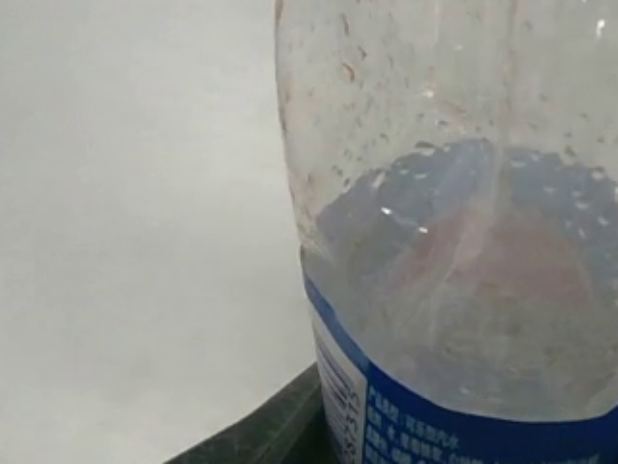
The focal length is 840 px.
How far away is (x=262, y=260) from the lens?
0.980 ft

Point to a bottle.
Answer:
[536,95]

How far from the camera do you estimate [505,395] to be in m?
0.085

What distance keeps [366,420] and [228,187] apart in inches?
8.23

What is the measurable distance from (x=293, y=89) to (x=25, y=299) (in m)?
0.114

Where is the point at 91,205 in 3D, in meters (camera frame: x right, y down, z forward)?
(-0.070, -0.008, 0.303)

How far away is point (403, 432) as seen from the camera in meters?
0.092

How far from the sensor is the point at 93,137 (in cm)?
30.3

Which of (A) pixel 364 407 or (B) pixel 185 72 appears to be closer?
(A) pixel 364 407

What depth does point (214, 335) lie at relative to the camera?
30.1cm

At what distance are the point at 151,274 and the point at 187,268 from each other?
12 mm

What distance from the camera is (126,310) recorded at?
0.303m

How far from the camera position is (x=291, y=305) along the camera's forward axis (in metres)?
0.298

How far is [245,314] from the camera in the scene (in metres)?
0.300

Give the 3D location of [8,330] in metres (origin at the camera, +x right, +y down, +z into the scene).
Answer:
(-0.097, 0.034, 0.307)

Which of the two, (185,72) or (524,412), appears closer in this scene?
(524,412)

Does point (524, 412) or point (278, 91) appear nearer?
point (524, 412)
